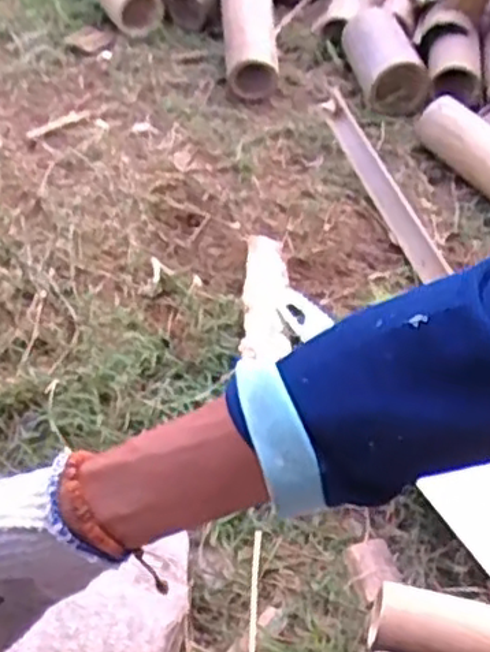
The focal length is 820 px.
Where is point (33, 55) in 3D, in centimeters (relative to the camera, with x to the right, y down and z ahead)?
(-28.5, -36.4, 115.8)

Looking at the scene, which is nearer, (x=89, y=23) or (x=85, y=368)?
(x=85, y=368)

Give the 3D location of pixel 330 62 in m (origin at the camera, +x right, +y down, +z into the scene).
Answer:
(0.118, -0.360, 1.155)

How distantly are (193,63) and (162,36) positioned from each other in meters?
0.06

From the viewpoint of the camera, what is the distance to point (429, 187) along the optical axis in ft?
3.20

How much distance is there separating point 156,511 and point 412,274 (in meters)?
0.54

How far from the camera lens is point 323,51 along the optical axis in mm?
1151

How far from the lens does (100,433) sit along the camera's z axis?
29.65 inches

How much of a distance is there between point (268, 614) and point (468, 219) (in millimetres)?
508

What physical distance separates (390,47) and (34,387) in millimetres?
693

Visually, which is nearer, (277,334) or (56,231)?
(277,334)

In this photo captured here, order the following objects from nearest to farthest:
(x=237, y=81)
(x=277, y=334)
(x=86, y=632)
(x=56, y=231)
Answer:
1. (x=86, y=632)
2. (x=277, y=334)
3. (x=56, y=231)
4. (x=237, y=81)

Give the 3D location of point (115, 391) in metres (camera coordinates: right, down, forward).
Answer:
(-0.121, 0.062, 0.769)

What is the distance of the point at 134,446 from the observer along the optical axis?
1.346 ft

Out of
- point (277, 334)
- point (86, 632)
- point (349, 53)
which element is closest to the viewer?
point (86, 632)

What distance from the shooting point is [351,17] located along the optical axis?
117.0 centimetres

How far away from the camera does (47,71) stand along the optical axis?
114.2 cm

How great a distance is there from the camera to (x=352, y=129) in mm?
982

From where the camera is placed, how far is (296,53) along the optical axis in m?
1.20

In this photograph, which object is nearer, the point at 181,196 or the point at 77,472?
the point at 77,472

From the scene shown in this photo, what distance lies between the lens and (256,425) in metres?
0.38

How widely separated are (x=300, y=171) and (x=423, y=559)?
49.5 centimetres
